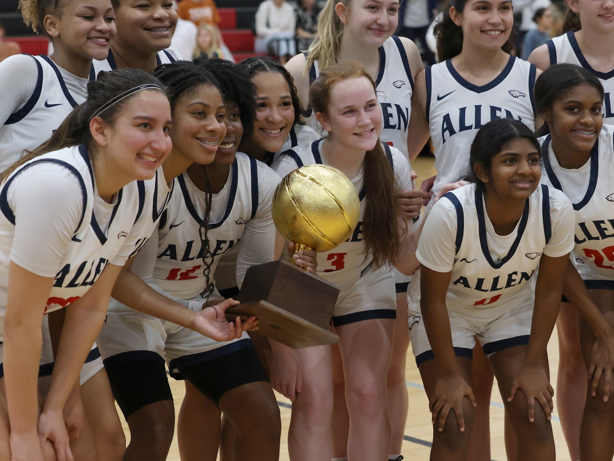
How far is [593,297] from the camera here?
380 centimetres

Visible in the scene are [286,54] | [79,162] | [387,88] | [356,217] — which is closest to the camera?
[79,162]

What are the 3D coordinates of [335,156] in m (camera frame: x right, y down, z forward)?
(0.10, -0.25, 3.74)

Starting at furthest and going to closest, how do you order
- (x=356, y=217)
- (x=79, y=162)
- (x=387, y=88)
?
(x=387, y=88) > (x=356, y=217) > (x=79, y=162)

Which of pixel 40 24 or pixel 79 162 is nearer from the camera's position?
pixel 79 162

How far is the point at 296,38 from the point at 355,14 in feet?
35.6

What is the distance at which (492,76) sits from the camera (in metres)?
4.03

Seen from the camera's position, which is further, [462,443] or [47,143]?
[462,443]

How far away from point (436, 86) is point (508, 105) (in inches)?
11.2

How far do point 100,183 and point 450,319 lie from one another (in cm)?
138

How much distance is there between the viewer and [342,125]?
3652 mm

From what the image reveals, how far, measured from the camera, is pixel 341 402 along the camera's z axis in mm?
4145

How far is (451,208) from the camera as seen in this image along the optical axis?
355cm

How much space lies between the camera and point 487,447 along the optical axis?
396cm

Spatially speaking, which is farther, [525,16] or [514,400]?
[525,16]

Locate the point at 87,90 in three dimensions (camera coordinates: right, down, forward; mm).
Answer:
(-643, -410, 3345)

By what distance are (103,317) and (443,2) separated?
1.97m

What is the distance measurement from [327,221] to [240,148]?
23.7 inches

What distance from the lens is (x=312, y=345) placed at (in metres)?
3.46

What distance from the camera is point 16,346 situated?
9.06 ft

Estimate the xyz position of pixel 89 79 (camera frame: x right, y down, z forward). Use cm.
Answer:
(-69, -47, 360)

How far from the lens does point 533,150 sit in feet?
11.3

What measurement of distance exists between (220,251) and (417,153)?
3.70 ft
